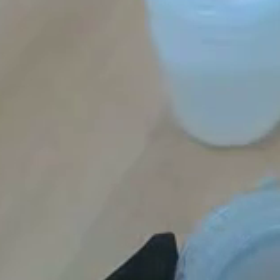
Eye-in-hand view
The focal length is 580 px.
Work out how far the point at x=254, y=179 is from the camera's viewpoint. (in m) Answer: That's 0.143m.
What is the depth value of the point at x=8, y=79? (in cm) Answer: The point at x=8, y=79 sits about 16.2cm away.
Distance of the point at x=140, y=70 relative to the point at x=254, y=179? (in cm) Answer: Around 4.3cm.
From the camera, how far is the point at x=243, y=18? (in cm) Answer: Somewhere near 10.4cm.
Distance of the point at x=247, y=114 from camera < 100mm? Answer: No.
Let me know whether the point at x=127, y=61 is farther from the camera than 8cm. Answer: Yes.
